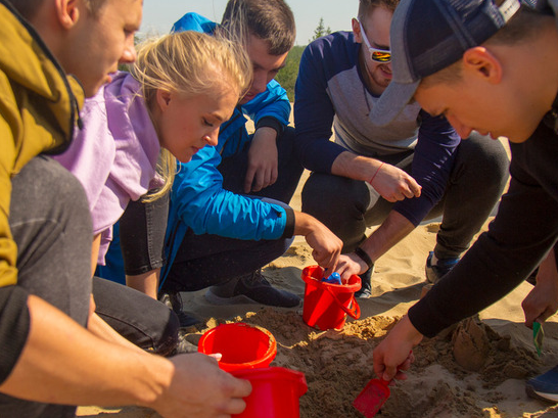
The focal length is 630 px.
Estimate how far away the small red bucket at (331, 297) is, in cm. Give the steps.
Edge pixels: (321, 266), (321, 329)
Actual span ≈ 29.1 cm
Apparent span = 329 - 266 = 63 px
Distance from the camera = focal length · actual span / apparent span = 630 · 29.1 / 63 = 291.0 cm
